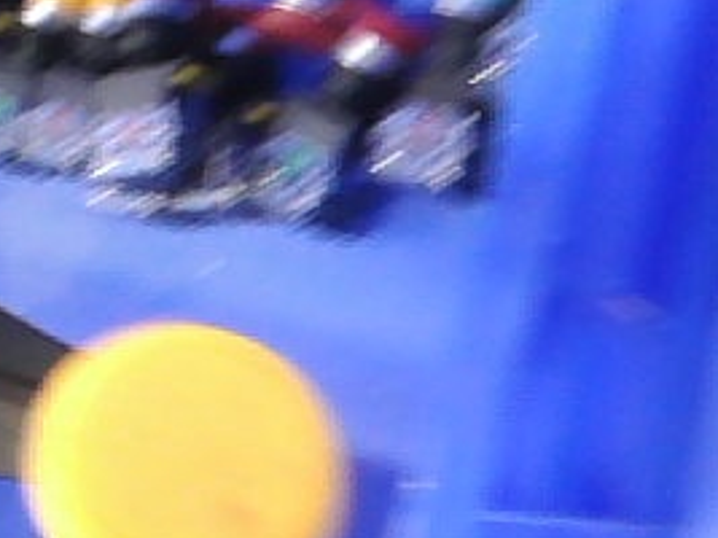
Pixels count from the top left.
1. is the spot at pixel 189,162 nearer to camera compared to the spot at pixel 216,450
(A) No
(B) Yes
A
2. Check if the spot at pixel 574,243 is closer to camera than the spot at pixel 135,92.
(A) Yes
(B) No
A
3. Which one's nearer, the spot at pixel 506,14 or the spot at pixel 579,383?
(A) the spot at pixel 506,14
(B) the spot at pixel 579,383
B
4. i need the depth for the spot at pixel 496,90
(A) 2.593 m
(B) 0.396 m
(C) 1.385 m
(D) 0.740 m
B
